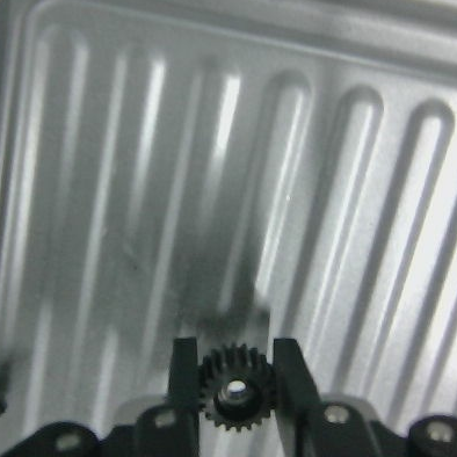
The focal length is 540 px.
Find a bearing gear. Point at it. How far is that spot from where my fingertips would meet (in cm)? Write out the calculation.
Where the fingertips would meet: at (234, 372), depth ~ 16.0 cm
Bearing gear: at (237, 381), depth ~ 13.8 cm
Ahead = object depth - fingertip depth = 13.8 - 16.0 = -2.2 cm
Right of the fingertips ~ -0.1 cm
Down from the fingertips ~ -0.6 cm
Straight-line distance = sqrt(ahead**2 + right**2 + down**2) = sqrt((-2.2)**2 + (-0.1)**2 + (-0.6)**2) = 2.3 cm
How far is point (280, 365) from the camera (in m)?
0.13
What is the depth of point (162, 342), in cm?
16.3
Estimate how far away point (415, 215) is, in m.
0.16
